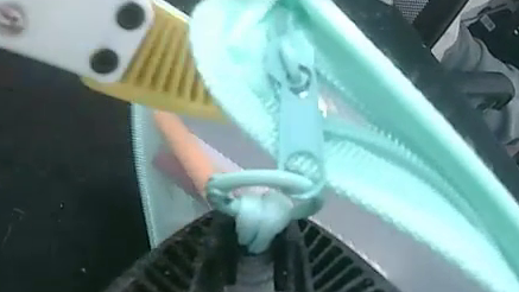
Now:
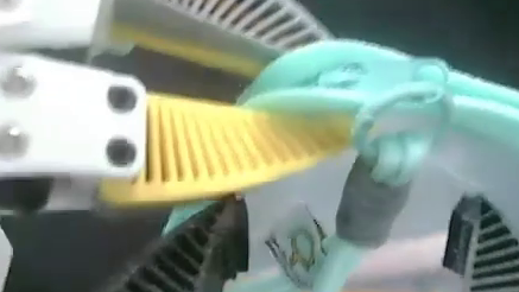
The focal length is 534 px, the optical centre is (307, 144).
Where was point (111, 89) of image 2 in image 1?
moved
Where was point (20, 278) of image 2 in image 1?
out of view
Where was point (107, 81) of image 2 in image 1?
moved
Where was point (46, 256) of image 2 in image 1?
out of view
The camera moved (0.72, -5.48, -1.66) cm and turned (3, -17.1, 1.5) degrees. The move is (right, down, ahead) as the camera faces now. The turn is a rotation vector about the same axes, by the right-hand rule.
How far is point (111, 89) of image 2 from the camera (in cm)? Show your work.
Match in image 1: it moved, so can't triangulate
Estimated depth ≈ 11.0 cm
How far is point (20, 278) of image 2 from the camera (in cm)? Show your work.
Match in image 1: out of view, so can't triangulate
Estimated depth ≈ 27.6 cm
